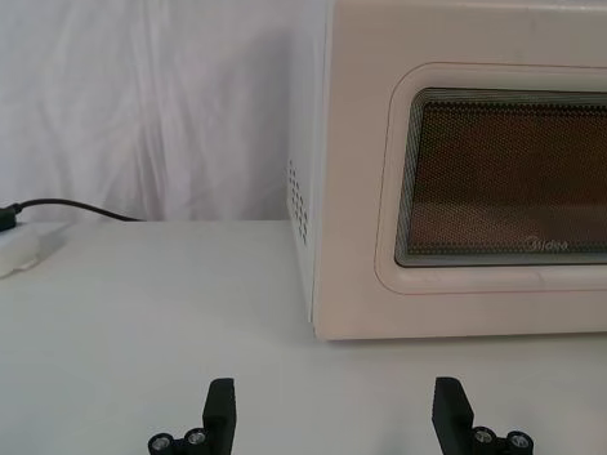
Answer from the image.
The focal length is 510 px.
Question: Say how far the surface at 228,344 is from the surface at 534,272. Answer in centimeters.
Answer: It comes to 23.3 centimeters.

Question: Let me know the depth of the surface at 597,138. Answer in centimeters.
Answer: 34.1 centimeters from the camera.

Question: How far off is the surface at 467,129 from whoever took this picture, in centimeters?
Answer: Looks like 32.7 centimeters.

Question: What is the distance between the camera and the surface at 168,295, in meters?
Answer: About 0.456 meters from the camera.

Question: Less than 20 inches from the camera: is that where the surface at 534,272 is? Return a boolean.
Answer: True

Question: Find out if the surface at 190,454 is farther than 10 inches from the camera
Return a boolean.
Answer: False

